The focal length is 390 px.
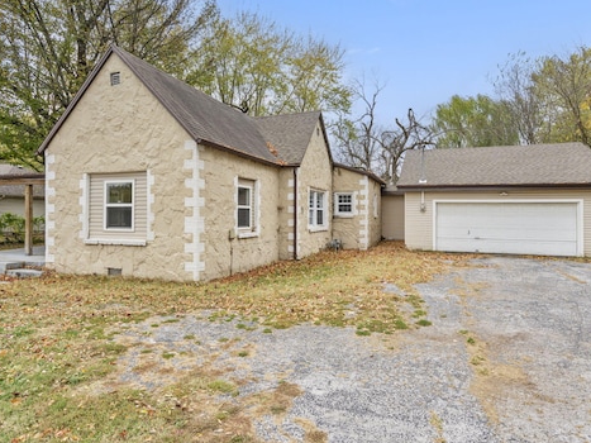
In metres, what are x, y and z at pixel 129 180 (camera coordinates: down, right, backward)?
(-1.03, -4.14, -9.67)

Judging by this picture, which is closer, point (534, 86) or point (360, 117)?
point (534, 86)

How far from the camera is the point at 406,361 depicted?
4649mm

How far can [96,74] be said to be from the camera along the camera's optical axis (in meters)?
9.77

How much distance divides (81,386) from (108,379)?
0.85ft

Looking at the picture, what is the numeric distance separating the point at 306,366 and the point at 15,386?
116 inches

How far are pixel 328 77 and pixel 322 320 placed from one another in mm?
24550

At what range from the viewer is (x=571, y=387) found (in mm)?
3987

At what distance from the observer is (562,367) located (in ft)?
14.7

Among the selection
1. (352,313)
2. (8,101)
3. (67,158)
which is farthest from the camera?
(8,101)

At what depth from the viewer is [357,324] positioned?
6.05 meters

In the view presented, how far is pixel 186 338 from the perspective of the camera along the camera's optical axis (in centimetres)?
540

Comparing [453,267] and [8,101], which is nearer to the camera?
[453,267]

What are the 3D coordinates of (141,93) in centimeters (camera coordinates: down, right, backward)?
(-314, -377, -941)

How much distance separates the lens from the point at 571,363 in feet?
15.1

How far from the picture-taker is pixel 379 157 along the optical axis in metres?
32.1

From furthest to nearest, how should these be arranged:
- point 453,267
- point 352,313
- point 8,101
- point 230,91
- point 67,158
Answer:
point 230,91 → point 8,101 → point 453,267 → point 67,158 → point 352,313

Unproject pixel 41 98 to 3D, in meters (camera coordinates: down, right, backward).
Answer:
(-4.96, -10.22, -15.38)

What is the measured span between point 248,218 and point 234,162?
5.90ft

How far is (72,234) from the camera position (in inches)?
397

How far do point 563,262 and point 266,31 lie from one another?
69.2 feet

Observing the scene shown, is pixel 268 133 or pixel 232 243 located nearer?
pixel 232 243

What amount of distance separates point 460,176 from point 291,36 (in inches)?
645
